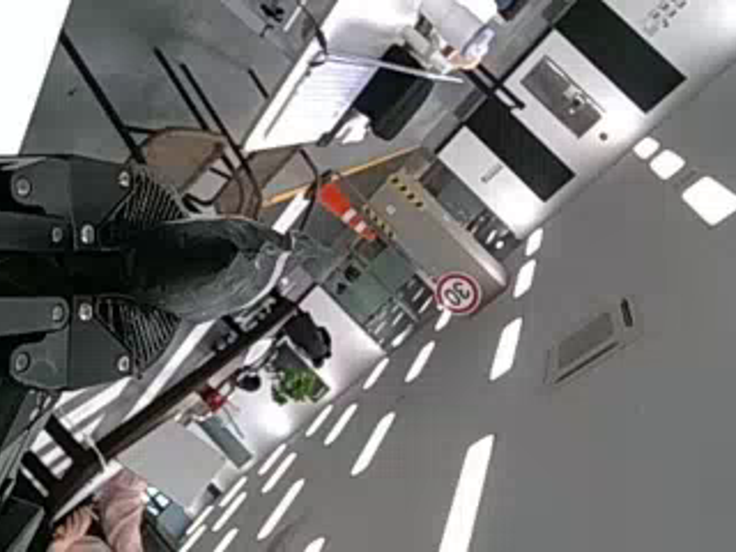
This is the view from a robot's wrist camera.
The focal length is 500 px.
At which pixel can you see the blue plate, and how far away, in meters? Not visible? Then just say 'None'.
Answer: None
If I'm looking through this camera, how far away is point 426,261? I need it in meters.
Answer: 7.74 m
